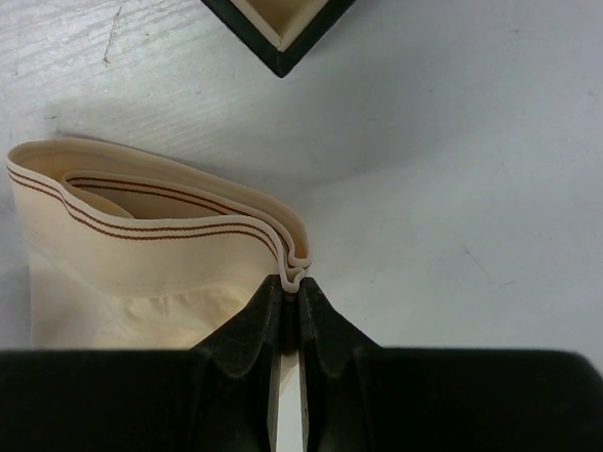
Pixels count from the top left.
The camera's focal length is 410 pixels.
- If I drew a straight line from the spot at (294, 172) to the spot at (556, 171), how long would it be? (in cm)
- I get 13.3cm.
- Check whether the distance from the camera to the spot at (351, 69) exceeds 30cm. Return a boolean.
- False
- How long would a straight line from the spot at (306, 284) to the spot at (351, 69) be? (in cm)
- approx 9.4cm
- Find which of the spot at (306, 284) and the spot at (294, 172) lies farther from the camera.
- The spot at (294, 172) lies farther out.
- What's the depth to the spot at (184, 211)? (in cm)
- Roughly 16.5cm from the viewpoint.
